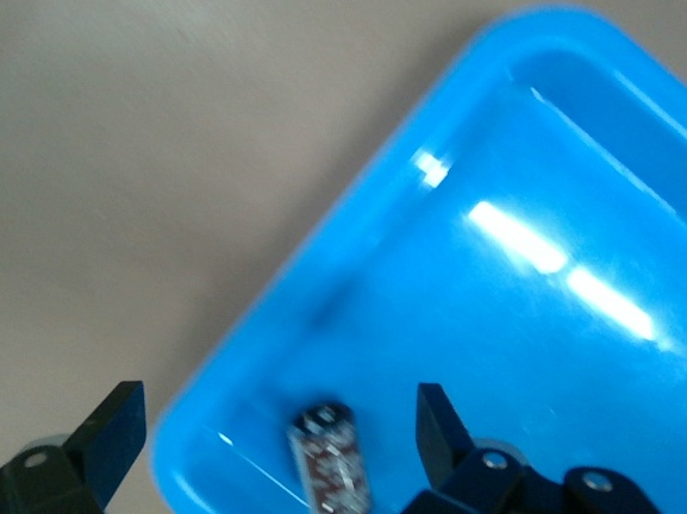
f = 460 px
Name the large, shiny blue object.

A blue plastic tray

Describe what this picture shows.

A robot gripper's black fingers are seen over a shiny blue tray on a beige surface, with a small dark brown and silver cylindrical object in the tray.

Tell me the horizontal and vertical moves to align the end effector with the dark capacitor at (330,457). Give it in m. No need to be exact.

Move 0.02 m right and 0.04 m down.

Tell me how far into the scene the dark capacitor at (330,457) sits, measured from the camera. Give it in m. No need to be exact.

Its depth is about 0.20 m.

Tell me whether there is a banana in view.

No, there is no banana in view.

